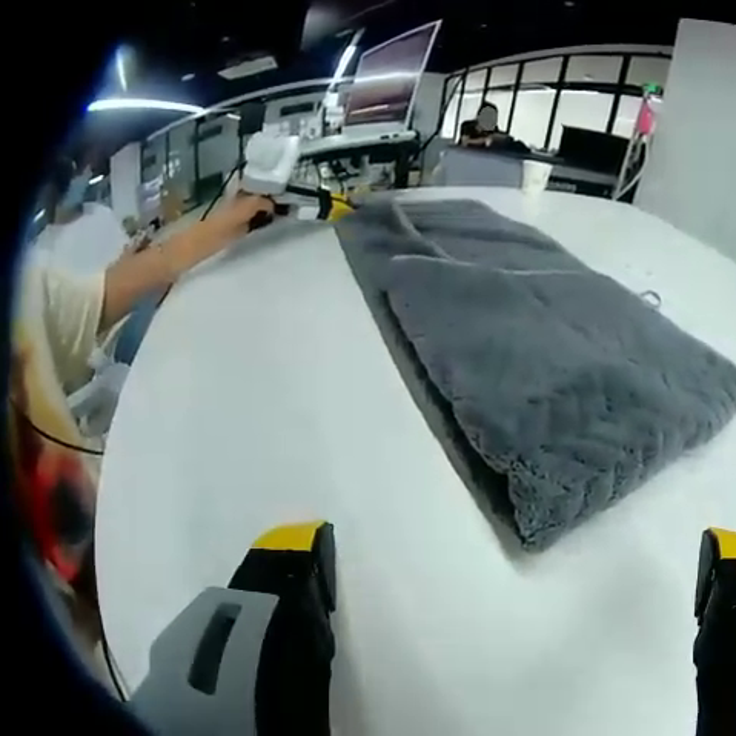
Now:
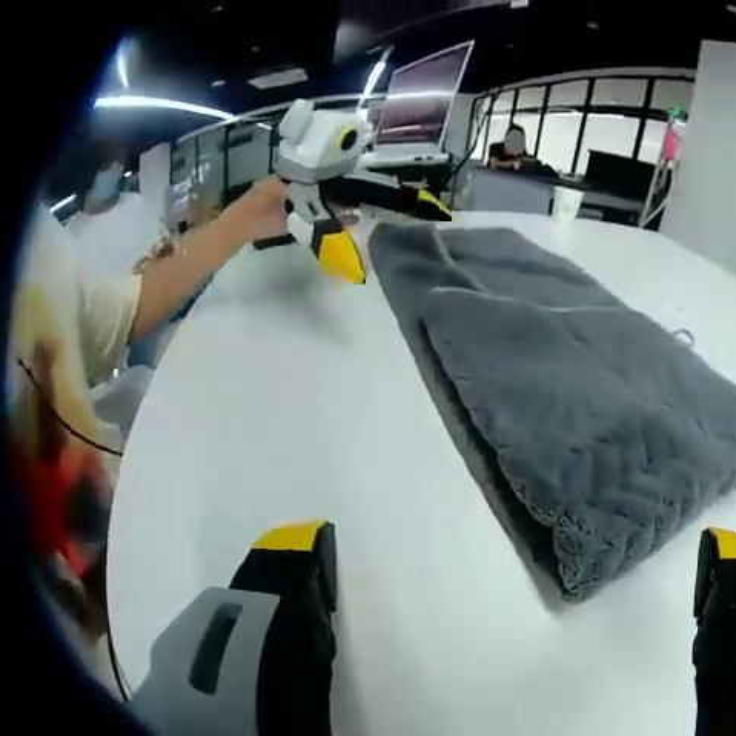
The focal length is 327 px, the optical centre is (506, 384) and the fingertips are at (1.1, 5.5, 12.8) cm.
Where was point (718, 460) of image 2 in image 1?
[683, 410]
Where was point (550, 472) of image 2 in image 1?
[506, 421]
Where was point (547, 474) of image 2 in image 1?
[503, 422]
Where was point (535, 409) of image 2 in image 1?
[492, 362]
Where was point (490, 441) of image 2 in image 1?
[446, 395]
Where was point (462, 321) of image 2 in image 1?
[421, 284]
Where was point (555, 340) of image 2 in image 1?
[516, 300]
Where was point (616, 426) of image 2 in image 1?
[576, 378]
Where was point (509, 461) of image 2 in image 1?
[464, 413]
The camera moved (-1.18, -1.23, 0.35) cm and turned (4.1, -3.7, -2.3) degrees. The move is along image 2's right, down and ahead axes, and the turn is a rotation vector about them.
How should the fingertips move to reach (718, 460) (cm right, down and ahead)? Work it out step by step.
Same point in image 1: (683, 410)
Lens distortion: too large to triangulate
Depth by eye ≈ 16.7 cm
Right of the camera ≈ 13.1 cm
Down from the camera ≈ 4.7 cm
Offset = (right, down, depth) - fingertips = (13.1, 4.7, 16.7) - (1.1, 5.5, 12.8) = (12.0, -0.8, 3.9) cm
Between the fingers? no
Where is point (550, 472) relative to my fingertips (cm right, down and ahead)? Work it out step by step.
Same point in image 1: (506, 421)
Lens distortion: too large to triangulate
Depth by eye ≈ 14.3 cm
Right of the camera ≈ 2.0 cm
Down from the camera ≈ 4.0 cm
Offset = (right, down, depth) - fingertips = (2.0, 4.0, 14.3) - (1.1, 5.5, 12.8) = (0.9, -1.5, 1.5) cm
Between the fingers? no
